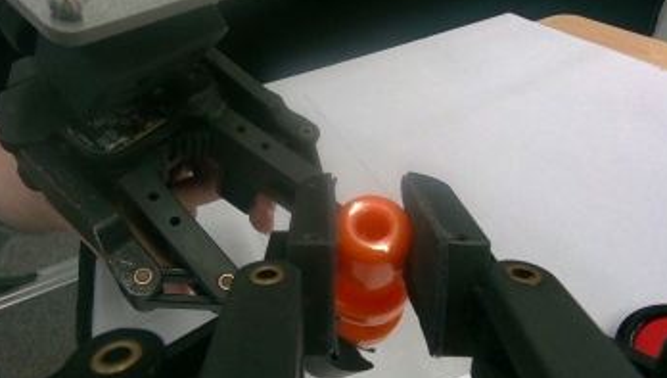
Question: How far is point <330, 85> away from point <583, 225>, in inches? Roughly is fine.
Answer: approximately 11 inches

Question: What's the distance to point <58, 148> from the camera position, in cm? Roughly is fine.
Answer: approximately 12 centimeters

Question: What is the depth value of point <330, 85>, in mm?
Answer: approximately 427 millimeters

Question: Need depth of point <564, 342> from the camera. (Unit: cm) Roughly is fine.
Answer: approximately 5 centimeters

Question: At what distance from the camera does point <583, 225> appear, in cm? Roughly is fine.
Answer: approximately 25 centimeters

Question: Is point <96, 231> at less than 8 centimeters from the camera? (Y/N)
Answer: N

